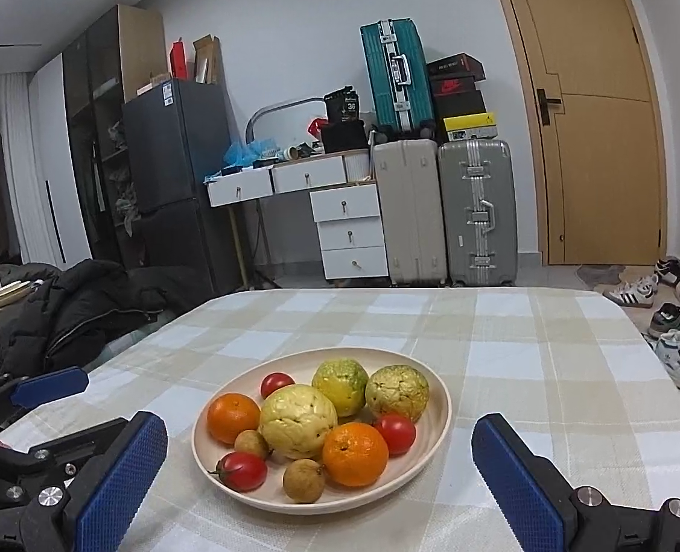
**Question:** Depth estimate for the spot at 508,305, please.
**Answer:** It's about 51.5 centimeters away.

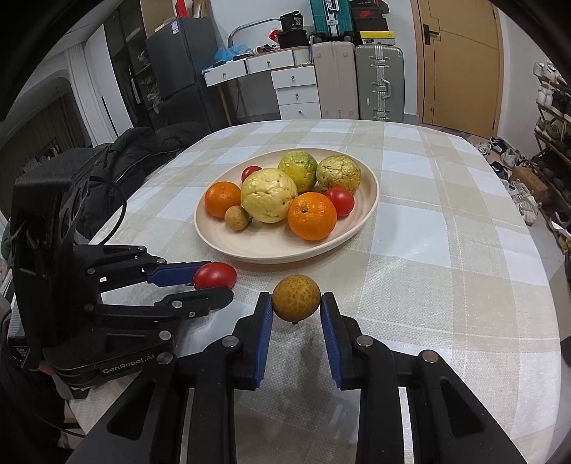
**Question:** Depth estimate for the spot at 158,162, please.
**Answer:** It's about 74.5 centimeters away.

